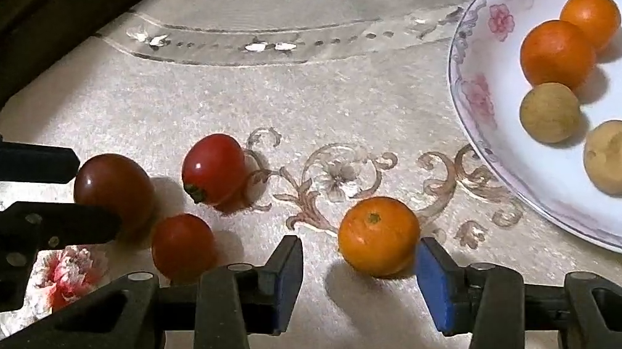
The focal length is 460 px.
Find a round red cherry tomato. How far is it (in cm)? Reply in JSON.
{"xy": [214, 168], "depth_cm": 19.3}
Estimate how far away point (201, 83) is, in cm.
26.2
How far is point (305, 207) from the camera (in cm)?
19.9
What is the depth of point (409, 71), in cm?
23.8
